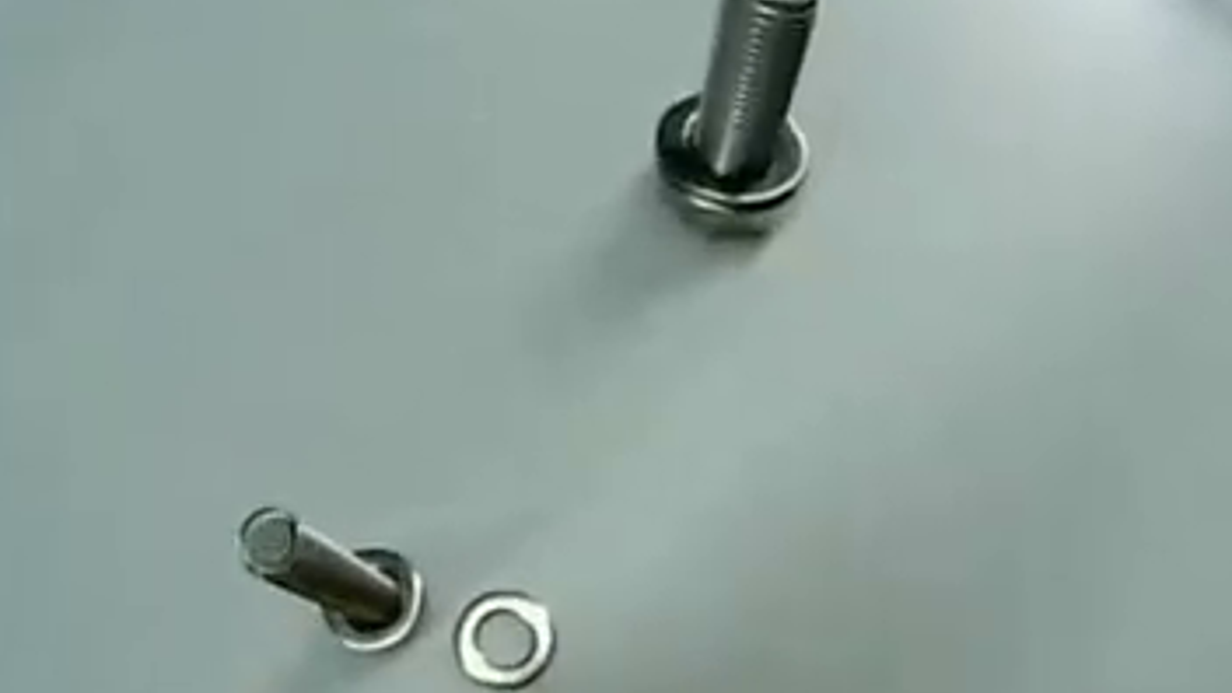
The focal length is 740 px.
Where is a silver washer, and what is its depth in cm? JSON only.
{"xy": [505, 638], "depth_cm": 13.7}
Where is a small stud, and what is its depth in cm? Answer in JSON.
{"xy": [323, 572], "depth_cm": 9.8}
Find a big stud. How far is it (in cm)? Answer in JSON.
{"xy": [743, 92], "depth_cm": 13.4}
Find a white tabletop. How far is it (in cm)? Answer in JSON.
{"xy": [92, 169], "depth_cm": 18.5}
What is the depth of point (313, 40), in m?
0.20
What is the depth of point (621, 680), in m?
0.13
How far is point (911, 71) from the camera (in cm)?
19.0
